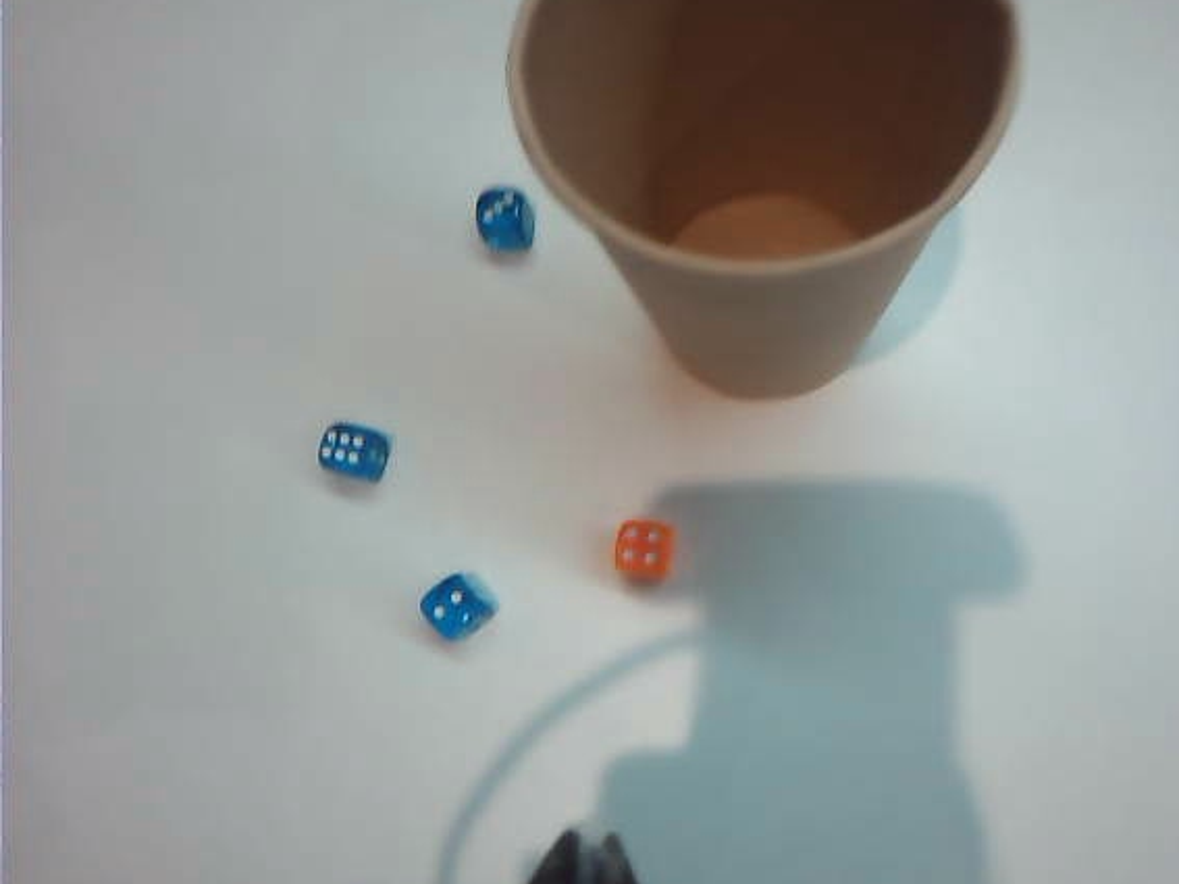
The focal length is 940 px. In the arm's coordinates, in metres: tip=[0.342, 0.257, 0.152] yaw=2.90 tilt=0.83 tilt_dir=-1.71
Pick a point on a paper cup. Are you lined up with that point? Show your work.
Paper cup: pixel (764, 136)
Spot straight below the gripper: (694, 784)
Error right in the image ≈ 0.016 m
Error up in the image ≈ 0.138 m
Image right, in the arm's axes = (cos(yaw), sin(yaw)) = (cos(2.90), sin(2.90)) = (-0.971, 0.239)
Image up, in the arm's axes = (-sin(yaw), cos(yaw)) = (-0.239, -0.971)
Move = error right * image right + error up * image up = 0.016 * (-0.971, 0.239) + 0.138 * (-0.239, -0.971) = (-0.049, -0.130) m
Goal = tip + move = (0.342, 0.257) + (-0.049, -0.130) = (0.293, 0.127) m
Distance to move = sqrt((-0.049)^2 + (-0.130)^2) = 0.139 m
Lined up (within 0.02 m)? 0.139 >= 0.02, so no
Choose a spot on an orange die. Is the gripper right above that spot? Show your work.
Orange die: pixel (645, 548)
Spot straight below the gripper: (694, 784)
Error right in the image ≈ -0.010 m
Error up in the image ≈ 0.049 m
Image right, in the arm's axes = (cos(yaw), sin(yaw)) = (cos(2.90), sin(2.90)) = (-0.971, 0.239)
Image up, in the arm's axes = (-sin(yaw), cos(yaw)) = (-0.239, -0.971)
Move = error right * image right + error up * image up = -0.010 * (-0.971, 0.239) + 0.049 * (-0.239, -0.971) = (-0.002, -0.050) m
Goal = tip + move = (0.342, 0.257) + (-0.002, -0.050) = (0.340, 0.207) m
Distance to move = sqrt((-0.002)^2 + (-0.050)^2) = 0.050 m
Lined up (within 0.02 m)? 0.050 >= 0.02, so no
